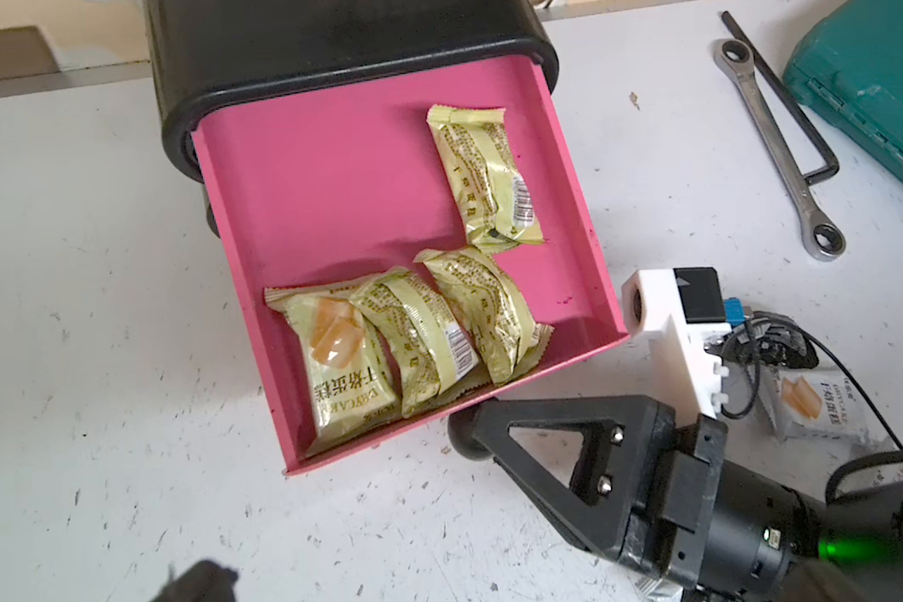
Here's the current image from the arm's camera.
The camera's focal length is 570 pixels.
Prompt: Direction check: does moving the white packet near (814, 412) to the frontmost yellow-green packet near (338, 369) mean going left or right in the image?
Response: left

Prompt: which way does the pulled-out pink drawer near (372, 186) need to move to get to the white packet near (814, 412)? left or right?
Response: right

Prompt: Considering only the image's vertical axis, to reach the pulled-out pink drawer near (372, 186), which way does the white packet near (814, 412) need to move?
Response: up

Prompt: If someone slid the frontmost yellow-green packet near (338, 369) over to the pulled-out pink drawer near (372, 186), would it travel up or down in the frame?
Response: up

